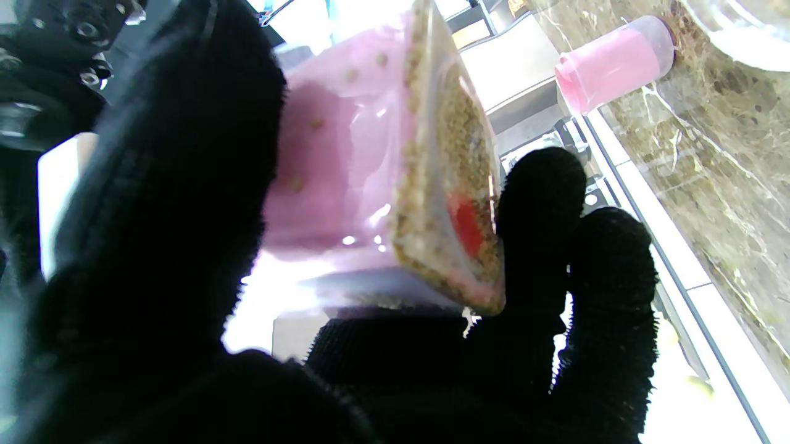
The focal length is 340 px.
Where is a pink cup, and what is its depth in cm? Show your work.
Pixel: (624, 60)
Edges: (603, 36), (629, 92)
Span in pixels = sqrt((629 - 603)^2 + (92 - 36)^2) = 62 px
Physical span ≈ 5.8 cm
Distance = focal length * physical span / span in pixels = 340 * 5.8 / 62 = 31.8 cm
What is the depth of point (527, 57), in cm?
80.5
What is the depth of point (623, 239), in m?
0.092
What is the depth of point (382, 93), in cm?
7.3
